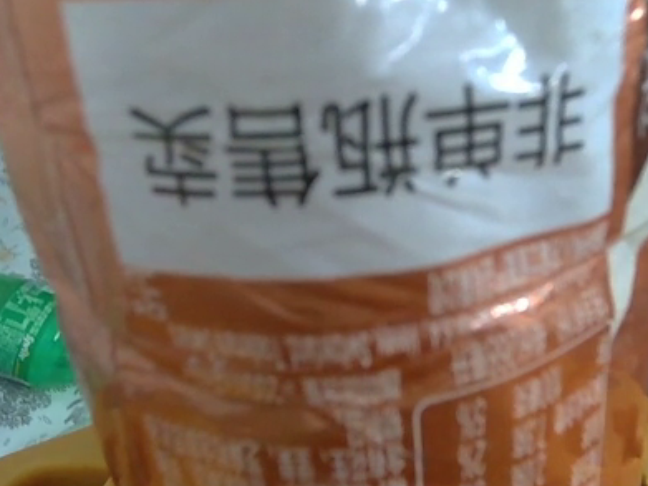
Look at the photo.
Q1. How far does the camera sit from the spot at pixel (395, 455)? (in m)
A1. 0.053 m

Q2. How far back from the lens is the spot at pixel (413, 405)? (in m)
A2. 0.052 m

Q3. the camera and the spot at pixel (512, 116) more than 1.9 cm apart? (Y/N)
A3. Y

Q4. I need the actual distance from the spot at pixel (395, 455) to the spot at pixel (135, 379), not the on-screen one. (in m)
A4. 0.022 m

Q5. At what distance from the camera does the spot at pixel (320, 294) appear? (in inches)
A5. 2.0 in

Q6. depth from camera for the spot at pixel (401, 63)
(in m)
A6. 0.045 m

